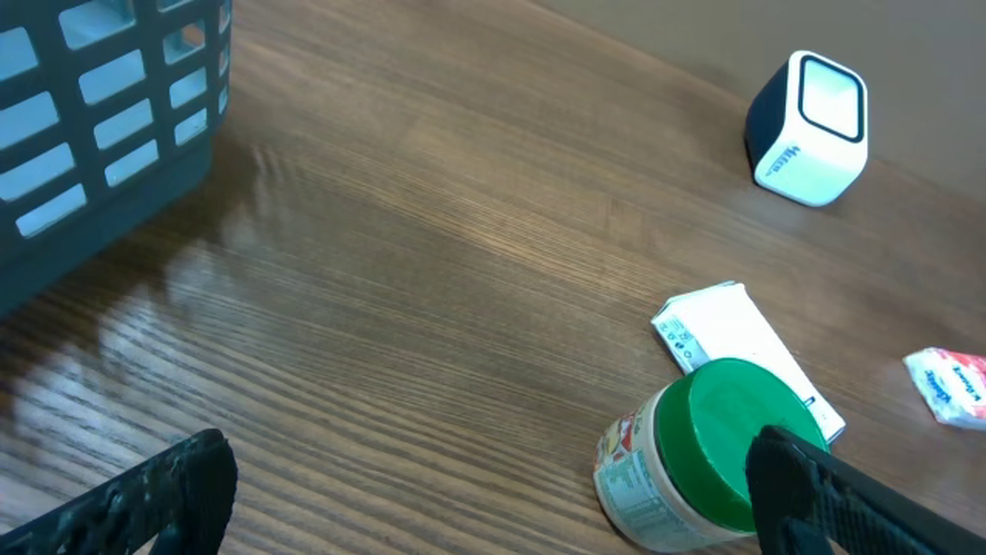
Looking through the wrist camera, do I go up or down to face the grey basket at [114, 63] head-on? Answer in JSON.
=> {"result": "up"}
From the wrist camera, does the grey basket at [114, 63] show up left or right of the gripper? Answer in JSON.
=> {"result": "left"}
would 8 centimeters of forward travel leave the gripper short of the grey basket at [114, 63]
Answer in JSON.
=> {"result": true}
